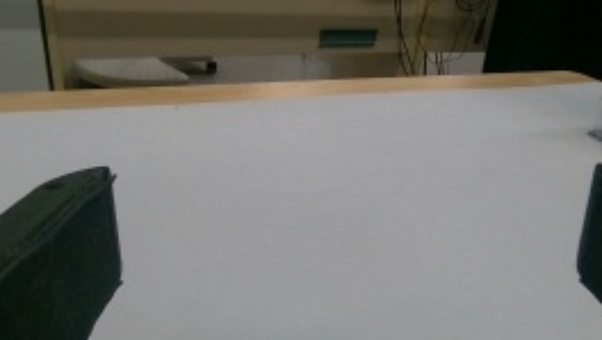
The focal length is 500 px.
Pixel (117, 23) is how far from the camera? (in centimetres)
133.5cm
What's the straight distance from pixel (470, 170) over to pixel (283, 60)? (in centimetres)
153.4cm
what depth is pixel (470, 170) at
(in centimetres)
37.2cm
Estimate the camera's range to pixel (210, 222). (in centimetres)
28.2cm
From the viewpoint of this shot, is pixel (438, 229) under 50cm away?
yes
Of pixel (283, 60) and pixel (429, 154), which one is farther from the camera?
pixel (283, 60)
